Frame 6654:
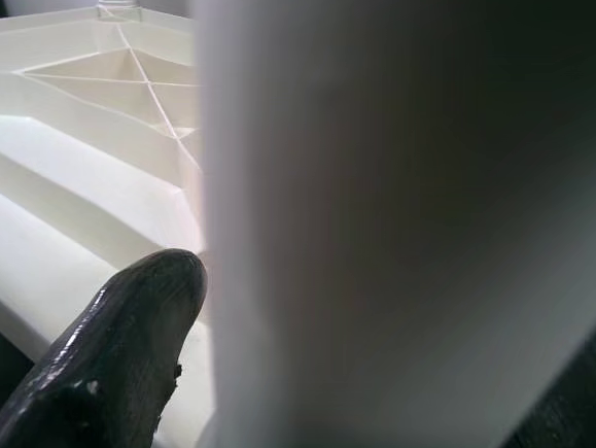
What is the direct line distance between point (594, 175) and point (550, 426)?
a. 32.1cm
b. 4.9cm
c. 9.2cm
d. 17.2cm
b
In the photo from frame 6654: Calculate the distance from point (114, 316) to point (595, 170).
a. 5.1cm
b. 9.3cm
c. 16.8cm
b
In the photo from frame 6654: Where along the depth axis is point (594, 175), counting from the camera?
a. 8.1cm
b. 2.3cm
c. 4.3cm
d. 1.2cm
a
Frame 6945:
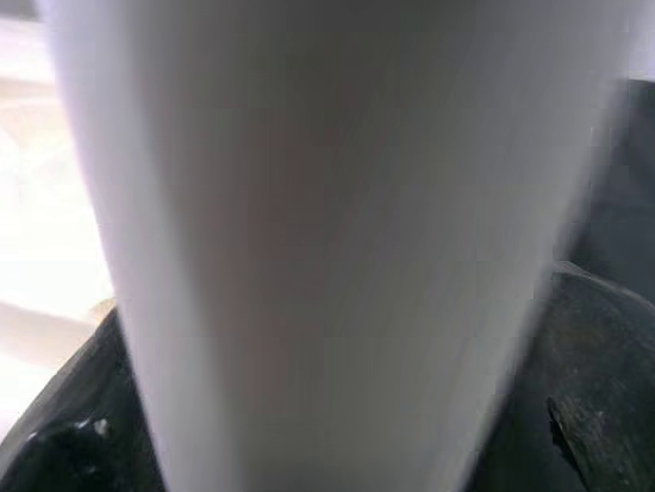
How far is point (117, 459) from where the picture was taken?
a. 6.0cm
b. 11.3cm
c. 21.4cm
a
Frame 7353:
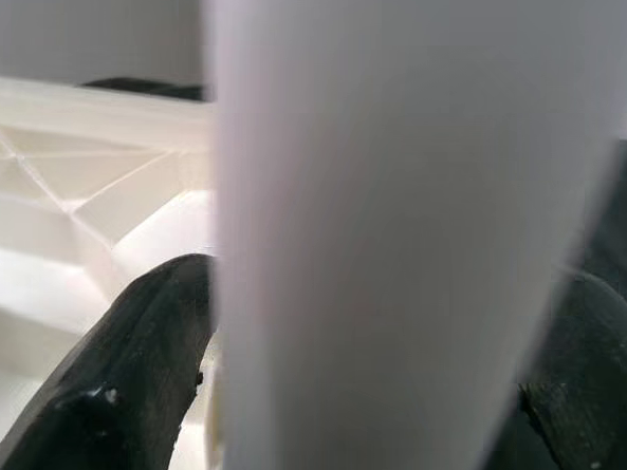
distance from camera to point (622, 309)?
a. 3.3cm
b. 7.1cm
b
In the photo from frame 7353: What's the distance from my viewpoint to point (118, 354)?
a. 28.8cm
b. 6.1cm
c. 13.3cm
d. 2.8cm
b
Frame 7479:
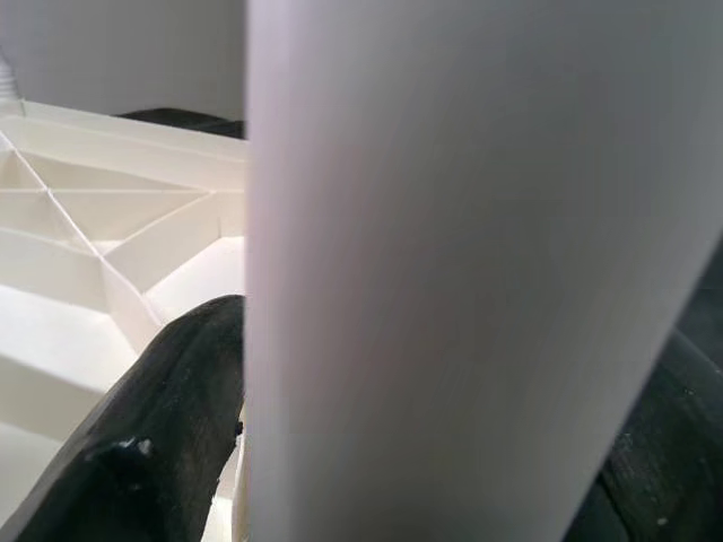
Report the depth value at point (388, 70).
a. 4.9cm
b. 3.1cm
a
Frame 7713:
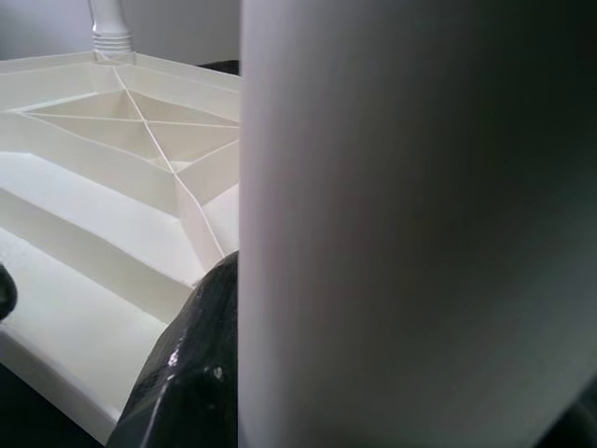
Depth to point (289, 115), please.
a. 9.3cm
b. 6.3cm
b
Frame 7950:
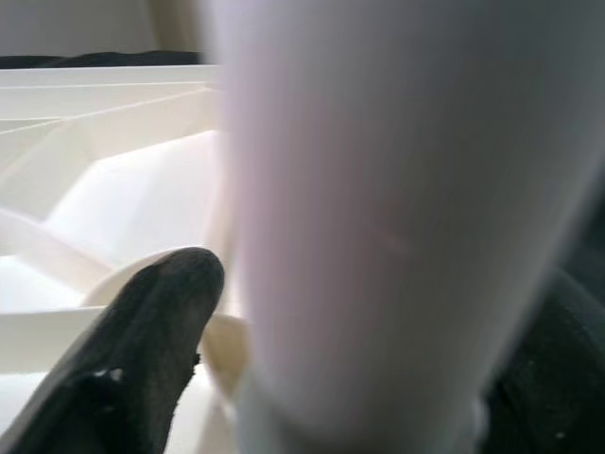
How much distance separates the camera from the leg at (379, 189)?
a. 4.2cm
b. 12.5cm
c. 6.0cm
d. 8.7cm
c
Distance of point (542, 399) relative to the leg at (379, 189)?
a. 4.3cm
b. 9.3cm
a
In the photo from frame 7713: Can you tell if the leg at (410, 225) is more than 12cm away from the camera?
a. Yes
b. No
b
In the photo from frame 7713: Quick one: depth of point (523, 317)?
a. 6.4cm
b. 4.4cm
a
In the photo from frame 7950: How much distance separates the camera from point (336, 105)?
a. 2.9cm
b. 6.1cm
b
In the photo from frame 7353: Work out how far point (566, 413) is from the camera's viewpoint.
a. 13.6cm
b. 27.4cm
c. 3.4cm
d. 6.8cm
d
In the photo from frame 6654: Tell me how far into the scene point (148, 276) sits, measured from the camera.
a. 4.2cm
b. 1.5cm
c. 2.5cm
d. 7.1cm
d
